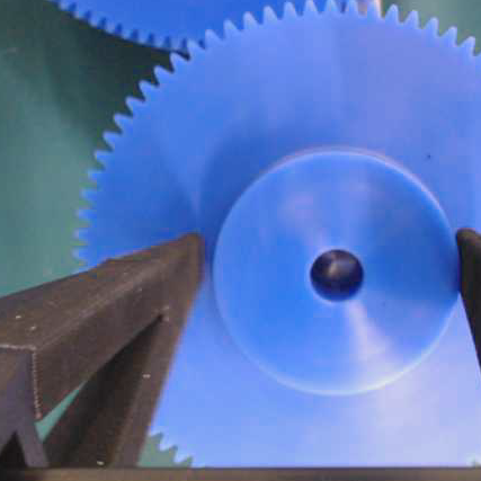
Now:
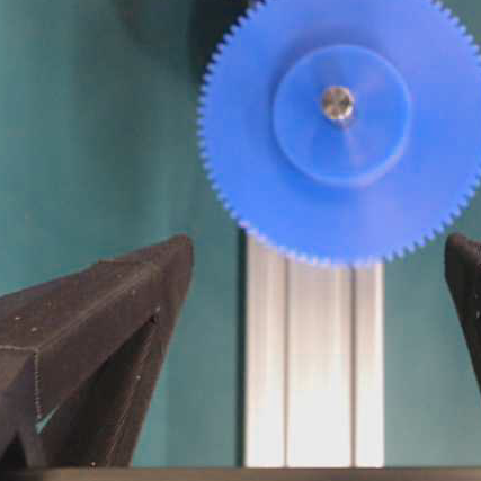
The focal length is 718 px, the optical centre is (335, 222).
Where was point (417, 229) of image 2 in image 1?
out of view
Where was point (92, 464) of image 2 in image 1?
on the gripper
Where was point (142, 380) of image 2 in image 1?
on the gripper
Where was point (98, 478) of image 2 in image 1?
on the gripper
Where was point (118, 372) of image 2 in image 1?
on the gripper
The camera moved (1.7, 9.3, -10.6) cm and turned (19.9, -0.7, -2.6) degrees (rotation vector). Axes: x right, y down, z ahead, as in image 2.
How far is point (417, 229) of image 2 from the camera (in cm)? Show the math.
In image 1: out of view, so can't triangulate
Depth ≈ 29.5 cm
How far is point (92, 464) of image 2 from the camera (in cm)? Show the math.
In image 1: it moves with the camera, so can't triangulate
Depth ≈ 12.1 cm
